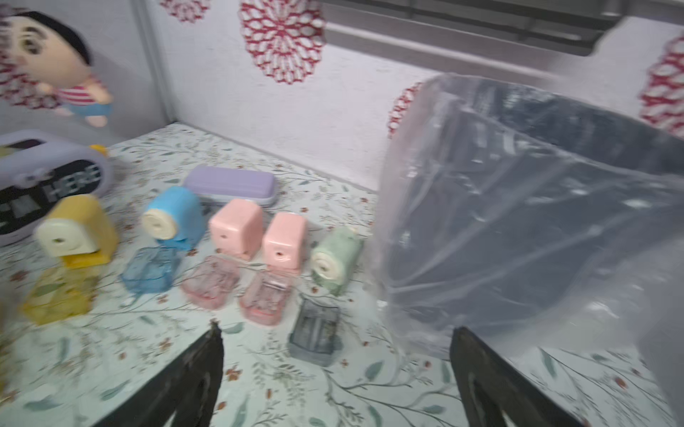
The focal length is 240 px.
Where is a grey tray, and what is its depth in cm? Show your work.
Position in the image: (314, 332)
Opposite edges: (308, 361), (327, 304)
Span in pixels = √((327 − 308)² + (361 − 304)²) = 60 px
True span ≈ 7.8 cm
Distance from the camera = focal length × true span / span in pixels = 240 × 7.8 / 60 = 31.2 cm
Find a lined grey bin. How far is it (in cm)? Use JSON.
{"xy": [536, 222], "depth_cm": 16.9}
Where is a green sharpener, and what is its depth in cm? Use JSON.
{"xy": [335, 259], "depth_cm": 31.8}
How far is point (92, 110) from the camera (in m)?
0.508
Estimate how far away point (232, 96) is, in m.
0.652
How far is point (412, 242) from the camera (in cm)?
25.7
